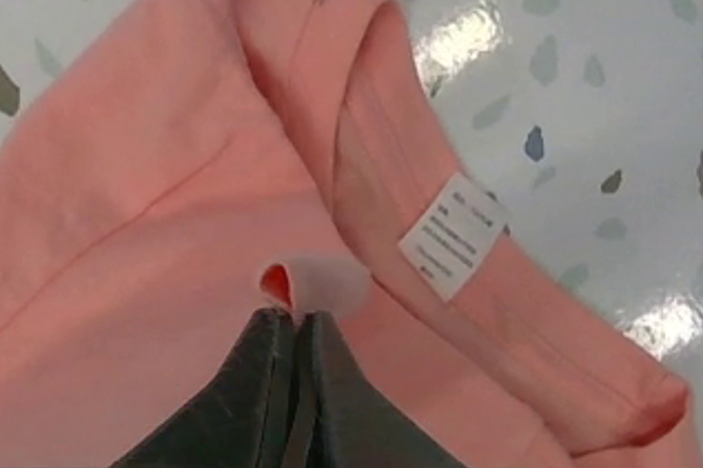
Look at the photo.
Length of the white care label seen at (451,240), in centimeters? Number only. 3.4
Camera-to-white care label seen at (451,240) range, in centimeters? Number only. 28.2
How wide do my fingers need to spread to hold the white care label seen at (451,240), in centimeters? Number only. 2.4
What's the distance between the white care label seen at (451,240) and the salmon-pink cloth t-shirt seen at (245,145), in centimeters? Number only. 7.4
